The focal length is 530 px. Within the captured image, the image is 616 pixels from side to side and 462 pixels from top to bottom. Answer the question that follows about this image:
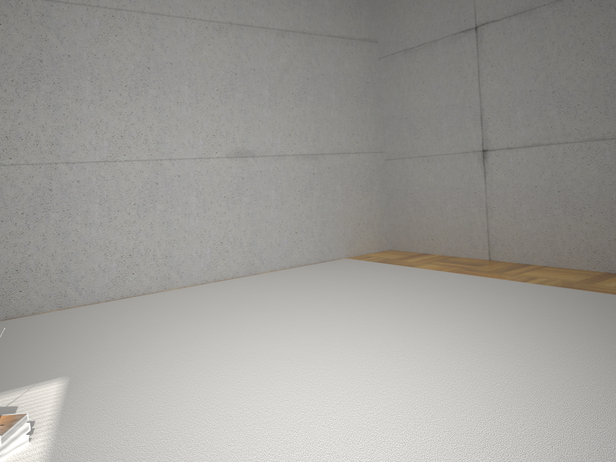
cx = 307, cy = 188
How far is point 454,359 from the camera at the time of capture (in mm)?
2610

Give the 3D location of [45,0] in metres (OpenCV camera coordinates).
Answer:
(-2.12, -1.51, 4.29)

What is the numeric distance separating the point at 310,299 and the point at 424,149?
8.36 ft

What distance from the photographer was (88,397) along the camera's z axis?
2.43 m

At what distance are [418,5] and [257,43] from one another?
73.1 inches

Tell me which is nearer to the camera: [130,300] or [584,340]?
[584,340]

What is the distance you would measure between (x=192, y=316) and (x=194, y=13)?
2855 millimetres

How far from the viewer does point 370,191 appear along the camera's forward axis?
6.27 meters

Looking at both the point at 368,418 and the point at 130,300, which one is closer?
the point at 368,418

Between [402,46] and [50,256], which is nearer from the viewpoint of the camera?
[50,256]

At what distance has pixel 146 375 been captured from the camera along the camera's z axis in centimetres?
267

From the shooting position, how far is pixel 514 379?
7.59 ft

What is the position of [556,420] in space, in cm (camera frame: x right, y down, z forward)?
(90, 84, 193)

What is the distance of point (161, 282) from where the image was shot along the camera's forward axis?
189 inches

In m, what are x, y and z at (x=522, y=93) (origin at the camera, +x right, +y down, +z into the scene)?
(1.97, -0.87, 4.89)

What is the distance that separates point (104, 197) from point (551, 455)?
12.6 feet

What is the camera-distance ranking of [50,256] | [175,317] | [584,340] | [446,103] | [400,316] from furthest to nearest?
[446,103]
[50,256]
[175,317]
[400,316]
[584,340]

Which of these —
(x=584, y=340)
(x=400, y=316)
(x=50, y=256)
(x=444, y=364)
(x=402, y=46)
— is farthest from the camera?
(x=402, y=46)

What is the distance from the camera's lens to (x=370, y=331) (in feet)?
10.4

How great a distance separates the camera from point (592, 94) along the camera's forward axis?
437 centimetres

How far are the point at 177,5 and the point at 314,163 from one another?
2109 mm

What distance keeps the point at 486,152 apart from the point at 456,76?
0.87 metres

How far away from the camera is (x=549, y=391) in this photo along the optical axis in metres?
2.17
